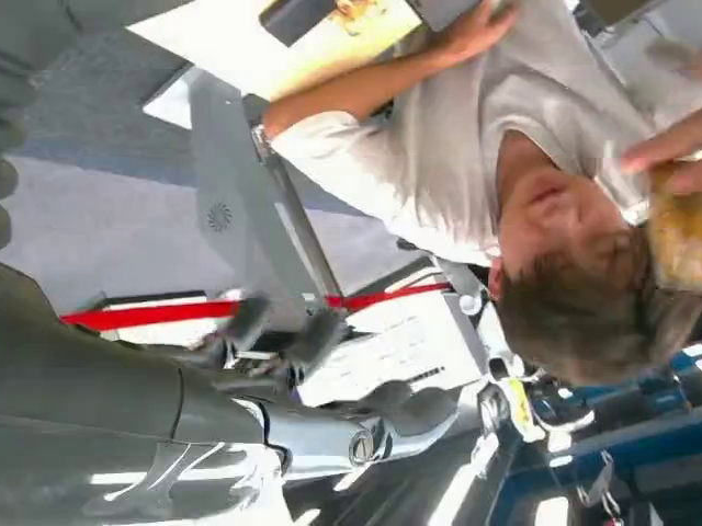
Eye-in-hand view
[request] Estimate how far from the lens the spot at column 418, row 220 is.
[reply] 67.1 centimeters
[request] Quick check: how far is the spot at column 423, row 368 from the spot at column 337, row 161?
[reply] 620.1 centimeters
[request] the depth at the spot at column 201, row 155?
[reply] 151.8 centimeters
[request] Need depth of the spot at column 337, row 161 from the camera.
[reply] 62.3 centimeters
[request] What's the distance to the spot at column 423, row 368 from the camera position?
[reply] 653.2 centimeters
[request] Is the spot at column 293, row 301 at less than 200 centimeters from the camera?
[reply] yes
